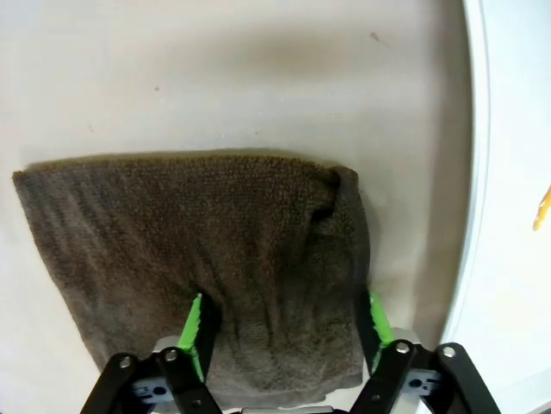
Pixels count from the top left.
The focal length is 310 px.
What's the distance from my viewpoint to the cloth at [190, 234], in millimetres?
130 mm or so.
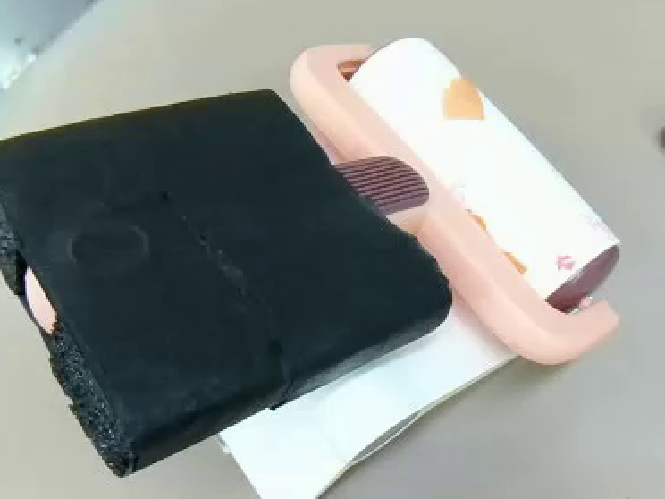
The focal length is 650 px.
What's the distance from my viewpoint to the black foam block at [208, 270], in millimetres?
127 mm or so.
